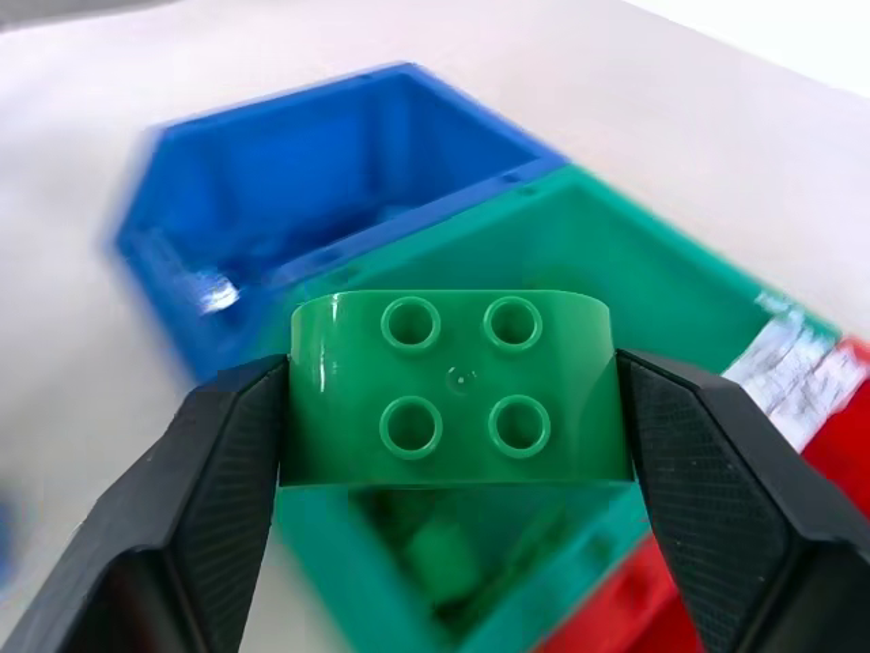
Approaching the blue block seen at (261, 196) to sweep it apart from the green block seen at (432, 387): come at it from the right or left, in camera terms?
Right

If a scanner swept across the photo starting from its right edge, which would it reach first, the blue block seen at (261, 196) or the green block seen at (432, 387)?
The green block

